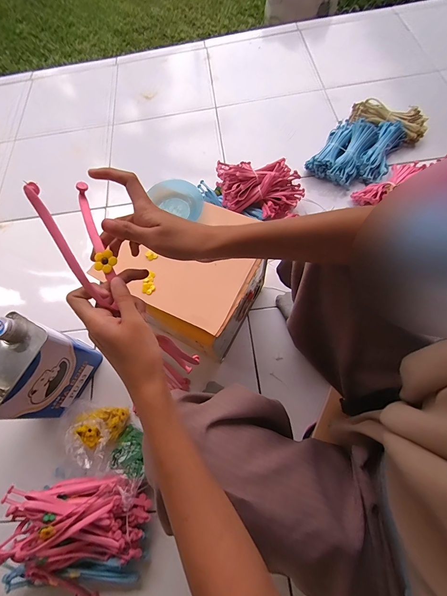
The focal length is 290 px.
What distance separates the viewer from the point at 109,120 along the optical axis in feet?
3.351

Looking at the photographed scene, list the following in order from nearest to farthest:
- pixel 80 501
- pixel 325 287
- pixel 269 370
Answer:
1. pixel 325 287
2. pixel 80 501
3. pixel 269 370

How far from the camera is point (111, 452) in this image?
590mm

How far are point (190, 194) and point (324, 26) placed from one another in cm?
108.8

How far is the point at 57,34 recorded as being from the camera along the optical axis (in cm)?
156.9

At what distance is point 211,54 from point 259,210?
77.1cm

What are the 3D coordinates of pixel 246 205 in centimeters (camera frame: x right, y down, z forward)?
(6.2, -26.3, 81.5)

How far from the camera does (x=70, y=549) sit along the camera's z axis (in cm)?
52.1

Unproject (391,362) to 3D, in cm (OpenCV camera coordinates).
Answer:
(20.7, 7.7, 39.2)

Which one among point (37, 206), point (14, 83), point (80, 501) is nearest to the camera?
point (37, 206)

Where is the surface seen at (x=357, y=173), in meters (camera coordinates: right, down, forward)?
(0.371, -0.350, 0.823)

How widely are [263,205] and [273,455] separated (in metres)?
0.636

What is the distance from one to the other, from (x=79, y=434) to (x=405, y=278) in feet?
2.055

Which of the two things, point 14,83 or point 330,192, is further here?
point 14,83

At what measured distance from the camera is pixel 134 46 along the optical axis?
1548 millimetres

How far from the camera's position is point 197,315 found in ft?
1.671

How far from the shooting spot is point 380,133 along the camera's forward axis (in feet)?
2.746

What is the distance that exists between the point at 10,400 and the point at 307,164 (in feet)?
2.971

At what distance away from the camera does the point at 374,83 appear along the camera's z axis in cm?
99.5

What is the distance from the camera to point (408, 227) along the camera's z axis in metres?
0.283

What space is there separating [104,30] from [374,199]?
1919 mm

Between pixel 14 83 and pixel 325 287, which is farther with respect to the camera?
pixel 14 83

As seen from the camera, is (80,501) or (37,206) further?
(80,501)
